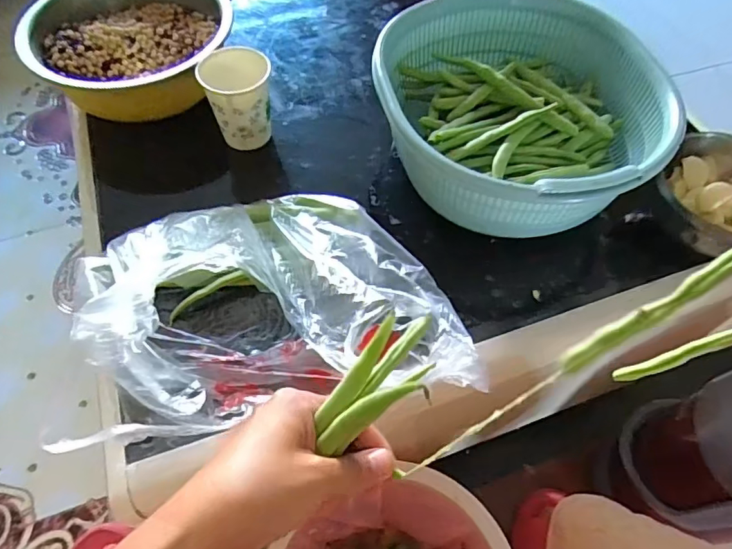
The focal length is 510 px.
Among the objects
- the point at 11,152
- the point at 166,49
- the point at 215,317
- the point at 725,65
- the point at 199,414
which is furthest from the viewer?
the point at 725,65

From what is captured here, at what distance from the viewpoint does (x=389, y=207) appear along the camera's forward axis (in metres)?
0.530

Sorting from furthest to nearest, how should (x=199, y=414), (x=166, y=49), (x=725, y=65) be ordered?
1. (x=725, y=65)
2. (x=166, y=49)
3. (x=199, y=414)

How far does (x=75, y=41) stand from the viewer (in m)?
0.567

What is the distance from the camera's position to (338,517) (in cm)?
52.7

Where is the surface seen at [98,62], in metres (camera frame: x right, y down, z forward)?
(-0.298, -0.237, 0.566)

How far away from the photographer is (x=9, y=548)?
68.2cm

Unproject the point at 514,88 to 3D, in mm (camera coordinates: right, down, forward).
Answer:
(147, -185, 503)

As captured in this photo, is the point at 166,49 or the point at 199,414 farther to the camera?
the point at 166,49

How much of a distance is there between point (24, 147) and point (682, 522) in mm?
1295

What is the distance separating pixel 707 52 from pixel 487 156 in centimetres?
173.9

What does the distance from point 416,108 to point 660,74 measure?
0.807ft

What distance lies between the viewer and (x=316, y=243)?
0.437 m

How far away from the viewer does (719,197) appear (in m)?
0.457

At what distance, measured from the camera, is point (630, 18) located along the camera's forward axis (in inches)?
73.17

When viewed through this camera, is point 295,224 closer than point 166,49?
Yes

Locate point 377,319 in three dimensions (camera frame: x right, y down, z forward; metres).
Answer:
(0.008, 0.032, 0.358)

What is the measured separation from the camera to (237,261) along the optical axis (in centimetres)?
35.5

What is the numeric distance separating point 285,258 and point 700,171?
15.90 inches

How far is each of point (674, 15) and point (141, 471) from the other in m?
2.113

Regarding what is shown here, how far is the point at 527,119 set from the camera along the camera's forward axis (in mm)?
495

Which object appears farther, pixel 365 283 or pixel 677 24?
pixel 677 24

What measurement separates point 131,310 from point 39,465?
52.0 cm
